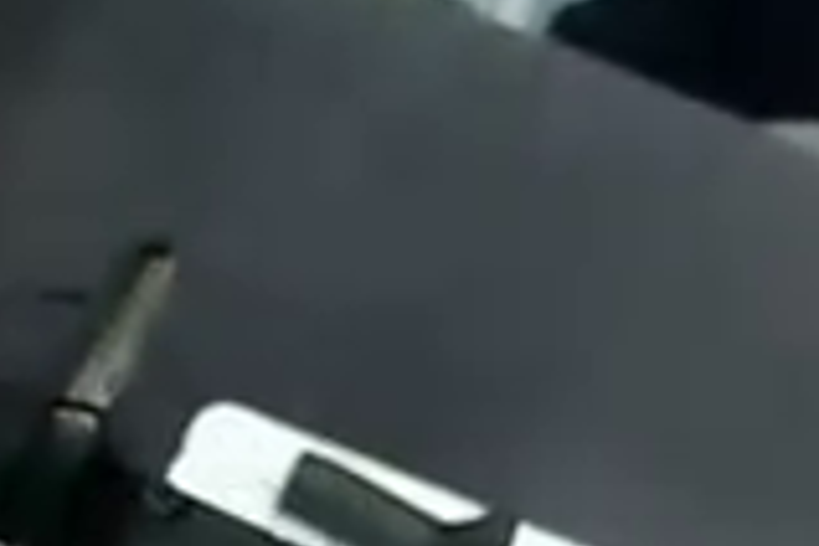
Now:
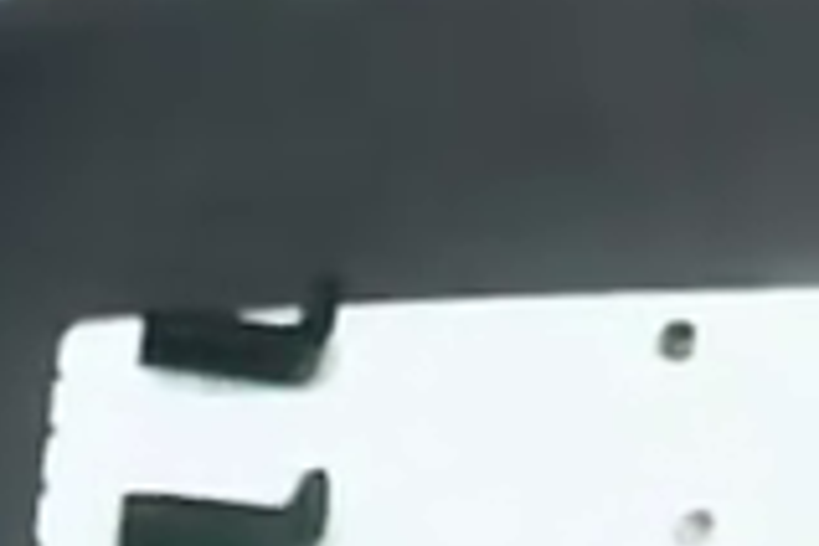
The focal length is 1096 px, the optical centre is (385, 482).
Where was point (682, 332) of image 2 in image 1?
out of view
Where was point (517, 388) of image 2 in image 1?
out of view
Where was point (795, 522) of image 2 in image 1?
out of view
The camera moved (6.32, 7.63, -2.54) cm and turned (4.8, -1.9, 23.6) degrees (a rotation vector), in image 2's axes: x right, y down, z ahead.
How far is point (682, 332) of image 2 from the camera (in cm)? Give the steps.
Match in image 1: out of view, so can't triangulate
Depth ~ 31.8 cm
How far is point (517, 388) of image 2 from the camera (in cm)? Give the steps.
Match in image 1: out of view, so can't triangulate
Depth ~ 32.6 cm
